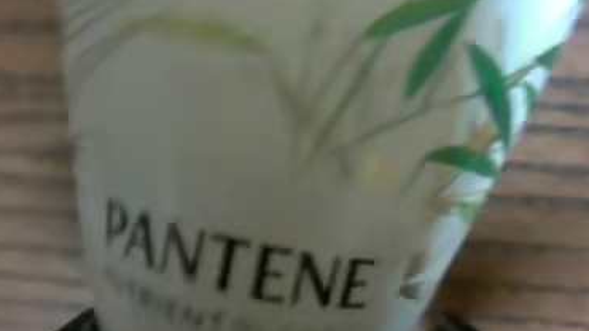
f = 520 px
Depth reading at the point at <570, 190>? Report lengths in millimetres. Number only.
94
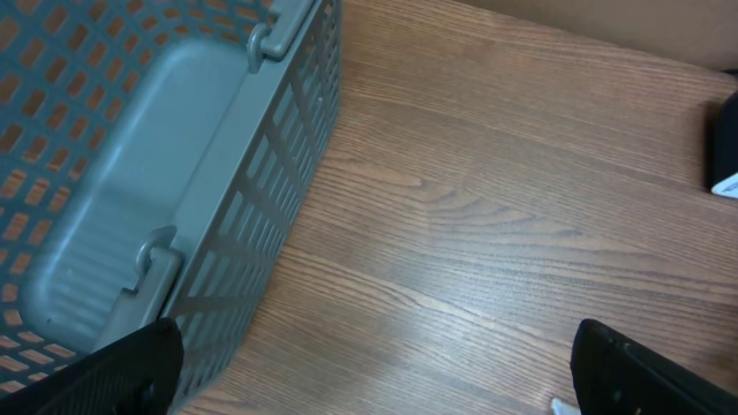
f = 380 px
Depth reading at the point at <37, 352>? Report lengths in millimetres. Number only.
339
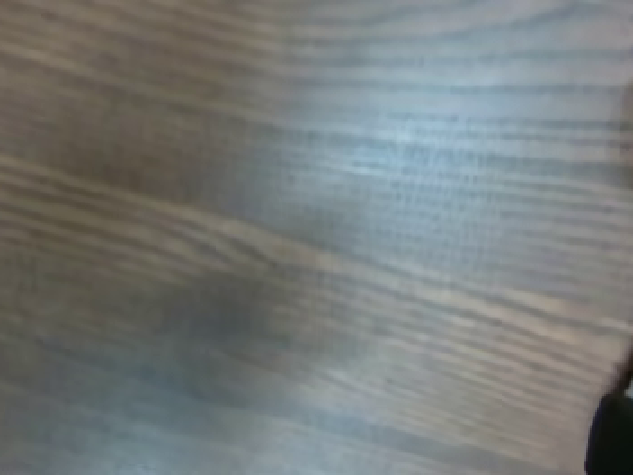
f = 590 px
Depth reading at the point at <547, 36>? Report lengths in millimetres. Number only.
242
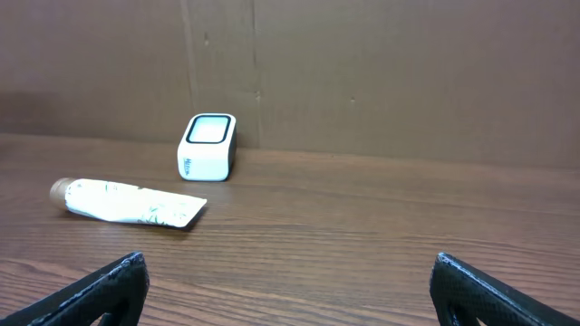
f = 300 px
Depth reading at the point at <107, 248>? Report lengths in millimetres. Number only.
369
